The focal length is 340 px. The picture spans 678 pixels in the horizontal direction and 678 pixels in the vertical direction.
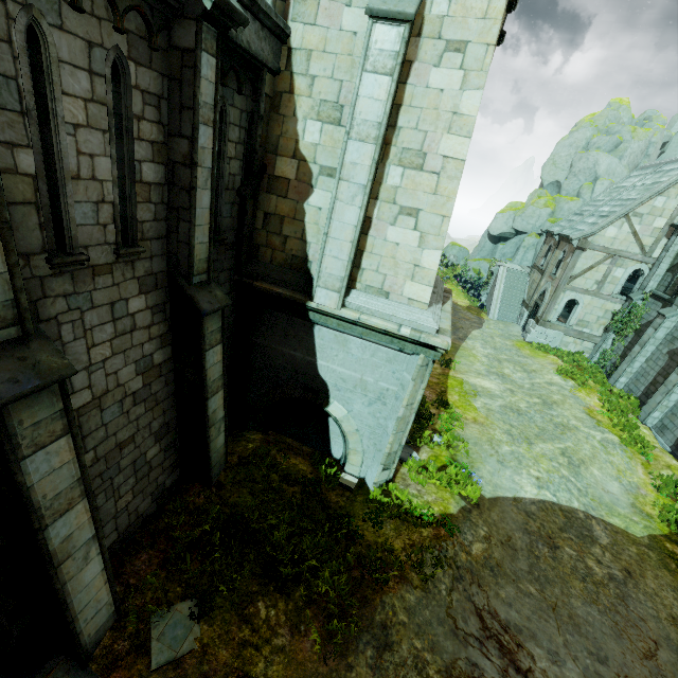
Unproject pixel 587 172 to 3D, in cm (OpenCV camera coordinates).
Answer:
(2437, -1637, 3325)

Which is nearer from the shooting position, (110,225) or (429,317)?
(110,225)

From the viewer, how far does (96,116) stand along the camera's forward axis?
429cm

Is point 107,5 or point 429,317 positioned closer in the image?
point 107,5

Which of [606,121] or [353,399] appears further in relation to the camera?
[606,121]

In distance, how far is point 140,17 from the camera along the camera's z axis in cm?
441

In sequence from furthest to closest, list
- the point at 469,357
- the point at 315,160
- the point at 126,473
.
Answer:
the point at 469,357 > the point at 315,160 > the point at 126,473

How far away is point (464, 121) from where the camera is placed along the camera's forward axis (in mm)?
6500

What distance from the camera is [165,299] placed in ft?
20.9

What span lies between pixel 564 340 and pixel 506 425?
1410 cm

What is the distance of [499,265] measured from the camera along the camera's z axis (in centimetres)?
3278

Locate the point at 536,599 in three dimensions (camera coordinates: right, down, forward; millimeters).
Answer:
(4735, 6233, 8125)

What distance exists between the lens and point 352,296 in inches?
312

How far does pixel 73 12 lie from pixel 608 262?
1071 inches

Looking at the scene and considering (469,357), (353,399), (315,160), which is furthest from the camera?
(469,357)

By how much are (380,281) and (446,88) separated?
3848 mm

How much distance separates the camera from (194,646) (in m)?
5.82

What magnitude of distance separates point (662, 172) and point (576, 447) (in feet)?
66.6

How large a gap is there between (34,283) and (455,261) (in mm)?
44045

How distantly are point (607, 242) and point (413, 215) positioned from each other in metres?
21.3

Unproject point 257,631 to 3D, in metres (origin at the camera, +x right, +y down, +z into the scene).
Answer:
(-1.49, 5.40, 6.25)

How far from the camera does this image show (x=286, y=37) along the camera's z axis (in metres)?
6.92

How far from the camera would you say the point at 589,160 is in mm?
32969
